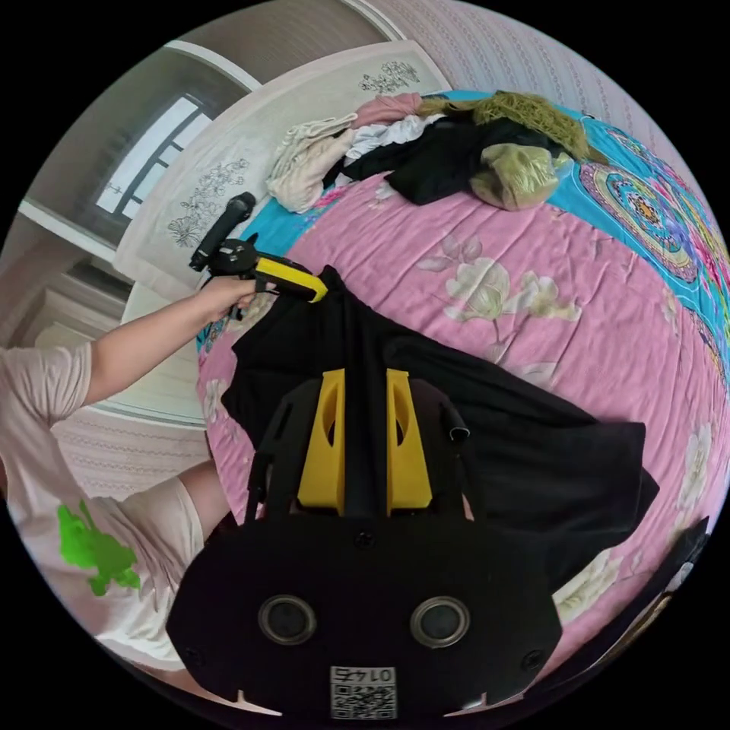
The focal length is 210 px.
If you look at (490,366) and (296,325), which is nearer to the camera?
(490,366)

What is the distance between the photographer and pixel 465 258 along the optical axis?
23.0 centimetres

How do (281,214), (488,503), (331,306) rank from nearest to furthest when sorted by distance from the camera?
(488,503) → (331,306) → (281,214)

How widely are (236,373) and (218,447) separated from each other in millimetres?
193

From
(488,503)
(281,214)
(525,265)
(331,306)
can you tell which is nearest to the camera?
(488,503)

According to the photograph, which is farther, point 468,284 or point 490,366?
point 468,284

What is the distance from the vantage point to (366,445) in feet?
0.717

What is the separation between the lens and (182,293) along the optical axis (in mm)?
670

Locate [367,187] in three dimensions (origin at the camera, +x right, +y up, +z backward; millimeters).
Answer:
(3, 431, -388)

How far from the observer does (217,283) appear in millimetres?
224

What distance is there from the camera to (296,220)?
502mm

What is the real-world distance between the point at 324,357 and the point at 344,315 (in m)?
0.059

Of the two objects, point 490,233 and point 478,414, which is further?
point 490,233

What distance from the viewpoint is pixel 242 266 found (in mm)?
222

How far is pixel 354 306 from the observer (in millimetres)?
268

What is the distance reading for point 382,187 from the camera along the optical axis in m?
0.361

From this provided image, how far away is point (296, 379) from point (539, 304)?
31.3 centimetres

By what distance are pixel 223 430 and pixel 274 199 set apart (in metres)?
0.813

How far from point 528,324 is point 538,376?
0.184 ft

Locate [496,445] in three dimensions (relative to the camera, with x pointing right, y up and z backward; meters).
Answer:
(0.119, -0.067, -0.168)

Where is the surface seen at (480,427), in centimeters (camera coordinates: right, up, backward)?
(10.7, -5.2, -17.8)

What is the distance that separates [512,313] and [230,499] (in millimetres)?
562

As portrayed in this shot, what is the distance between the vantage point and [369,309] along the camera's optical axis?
25.9cm
